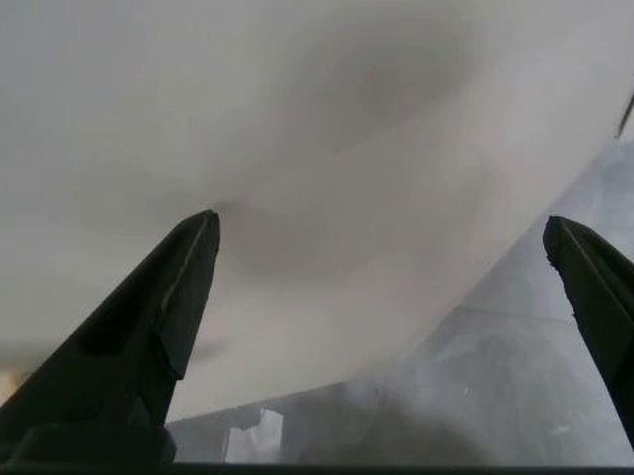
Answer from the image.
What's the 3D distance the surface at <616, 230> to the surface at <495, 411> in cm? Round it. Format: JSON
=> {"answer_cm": 31}
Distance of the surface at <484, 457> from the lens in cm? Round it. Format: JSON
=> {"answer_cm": 58}
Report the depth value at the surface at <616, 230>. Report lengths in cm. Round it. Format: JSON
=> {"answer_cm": 57}
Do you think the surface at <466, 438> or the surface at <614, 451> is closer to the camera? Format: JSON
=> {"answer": "surface at <614, 451>"}
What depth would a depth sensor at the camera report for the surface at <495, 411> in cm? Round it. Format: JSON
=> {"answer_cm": 59}
